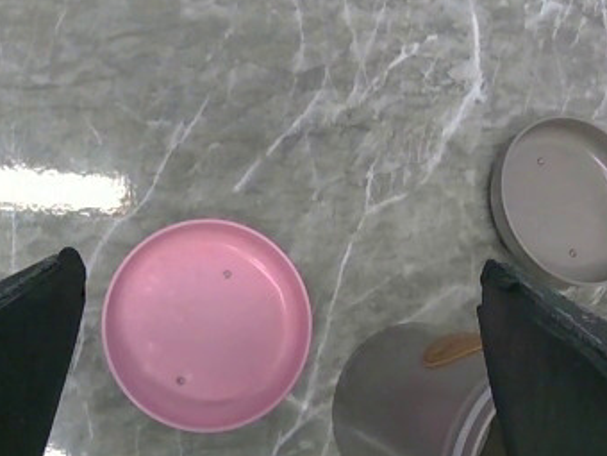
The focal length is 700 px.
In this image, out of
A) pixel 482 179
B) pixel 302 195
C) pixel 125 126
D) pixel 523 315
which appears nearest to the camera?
pixel 523 315

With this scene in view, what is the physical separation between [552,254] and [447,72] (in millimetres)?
137

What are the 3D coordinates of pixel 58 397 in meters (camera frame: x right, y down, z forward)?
(-0.049, 0.033, 0.140)

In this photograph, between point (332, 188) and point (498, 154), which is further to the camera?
point (498, 154)

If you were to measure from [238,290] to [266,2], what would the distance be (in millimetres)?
174

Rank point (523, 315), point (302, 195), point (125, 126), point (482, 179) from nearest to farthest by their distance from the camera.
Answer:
point (523, 315)
point (125, 126)
point (302, 195)
point (482, 179)

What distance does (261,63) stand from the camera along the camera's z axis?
418 mm

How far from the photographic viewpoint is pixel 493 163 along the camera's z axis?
0.461 meters

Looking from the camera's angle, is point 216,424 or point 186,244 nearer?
point 216,424

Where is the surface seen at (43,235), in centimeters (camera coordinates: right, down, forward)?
(-14.1, 0.4, 38.0)

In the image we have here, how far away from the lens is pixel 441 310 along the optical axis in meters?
0.447

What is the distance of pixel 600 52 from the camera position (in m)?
0.489

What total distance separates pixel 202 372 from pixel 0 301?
0.282 m

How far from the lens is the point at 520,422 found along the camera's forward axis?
122 mm

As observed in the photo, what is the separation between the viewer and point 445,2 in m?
0.454

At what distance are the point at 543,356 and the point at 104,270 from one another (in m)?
0.316

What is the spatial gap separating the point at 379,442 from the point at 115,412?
14.5 cm

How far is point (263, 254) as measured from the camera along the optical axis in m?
0.404

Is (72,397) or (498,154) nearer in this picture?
(72,397)

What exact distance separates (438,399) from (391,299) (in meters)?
0.122

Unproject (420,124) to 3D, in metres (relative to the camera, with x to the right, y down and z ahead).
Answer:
(0.075, -0.067, 0.446)

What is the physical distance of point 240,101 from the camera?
41.3 centimetres

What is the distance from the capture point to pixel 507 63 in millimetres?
467
